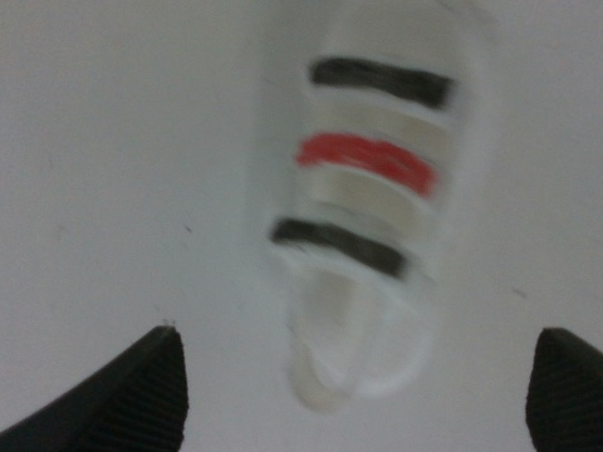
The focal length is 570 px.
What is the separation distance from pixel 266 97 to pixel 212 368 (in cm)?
11.7

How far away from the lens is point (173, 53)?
0.716ft

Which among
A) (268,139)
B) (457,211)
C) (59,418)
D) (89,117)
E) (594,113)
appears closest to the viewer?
(59,418)

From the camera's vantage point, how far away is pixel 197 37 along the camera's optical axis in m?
0.21

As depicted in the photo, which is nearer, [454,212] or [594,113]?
[594,113]

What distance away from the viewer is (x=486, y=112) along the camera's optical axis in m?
0.17

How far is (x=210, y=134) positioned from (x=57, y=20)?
8.7 cm

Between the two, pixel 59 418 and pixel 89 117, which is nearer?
pixel 59 418

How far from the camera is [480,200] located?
180mm

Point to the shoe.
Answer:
(362, 214)

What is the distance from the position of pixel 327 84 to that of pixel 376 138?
24 millimetres

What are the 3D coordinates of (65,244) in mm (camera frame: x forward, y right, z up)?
(266, -109, -8)

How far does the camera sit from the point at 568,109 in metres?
0.17

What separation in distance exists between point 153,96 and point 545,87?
0.14 meters

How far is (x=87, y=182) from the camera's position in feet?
0.83

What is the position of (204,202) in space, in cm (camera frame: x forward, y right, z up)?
(22.7, -3.9, 0.9)

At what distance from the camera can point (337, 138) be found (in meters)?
0.19

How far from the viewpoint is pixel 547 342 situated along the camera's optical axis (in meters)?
0.11
